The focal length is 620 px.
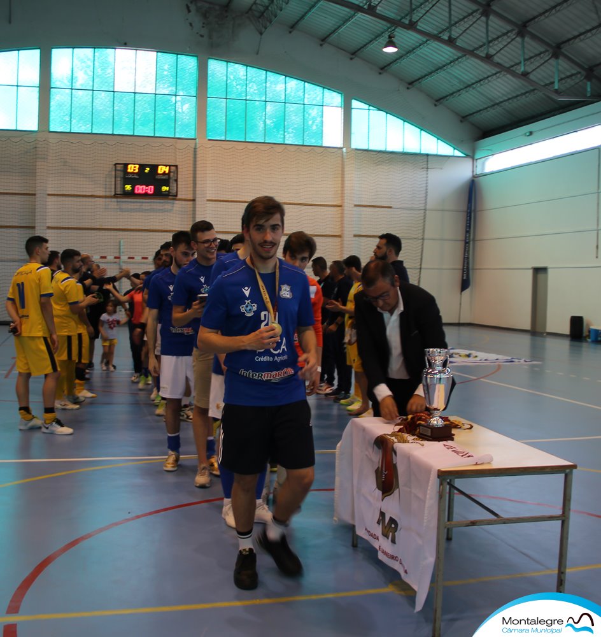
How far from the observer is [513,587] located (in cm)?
313

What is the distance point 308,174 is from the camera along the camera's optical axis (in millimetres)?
22781

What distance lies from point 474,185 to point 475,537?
22795 mm

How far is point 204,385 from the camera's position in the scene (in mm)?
4641

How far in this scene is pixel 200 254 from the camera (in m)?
4.54

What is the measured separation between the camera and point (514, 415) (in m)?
7.57

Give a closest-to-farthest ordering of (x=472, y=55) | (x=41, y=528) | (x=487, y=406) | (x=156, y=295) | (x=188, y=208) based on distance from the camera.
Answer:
(x=41, y=528)
(x=156, y=295)
(x=487, y=406)
(x=472, y=55)
(x=188, y=208)

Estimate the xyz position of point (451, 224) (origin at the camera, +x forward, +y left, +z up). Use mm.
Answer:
(24875, -6028, 3744)

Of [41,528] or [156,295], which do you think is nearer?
[41,528]

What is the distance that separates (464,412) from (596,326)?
13314 millimetres

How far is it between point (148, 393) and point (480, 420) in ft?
14.9

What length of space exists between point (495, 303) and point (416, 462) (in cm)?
2236

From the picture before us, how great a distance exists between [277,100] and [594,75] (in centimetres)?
1021

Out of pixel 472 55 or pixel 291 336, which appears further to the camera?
pixel 472 55

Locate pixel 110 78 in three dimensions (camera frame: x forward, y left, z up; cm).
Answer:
(2075, 632, 797)

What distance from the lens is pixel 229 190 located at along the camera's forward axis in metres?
22.1

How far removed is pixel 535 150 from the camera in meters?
21.5

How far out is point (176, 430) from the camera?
5.05m

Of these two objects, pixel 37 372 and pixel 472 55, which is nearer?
pixel 37 372

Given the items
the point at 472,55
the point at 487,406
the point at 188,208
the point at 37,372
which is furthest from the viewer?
the point at 188,208

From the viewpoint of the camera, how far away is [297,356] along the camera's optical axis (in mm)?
3139

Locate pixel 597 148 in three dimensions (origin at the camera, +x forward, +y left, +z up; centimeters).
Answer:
(1864, -887, 507)

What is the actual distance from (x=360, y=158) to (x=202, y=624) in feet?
72.1
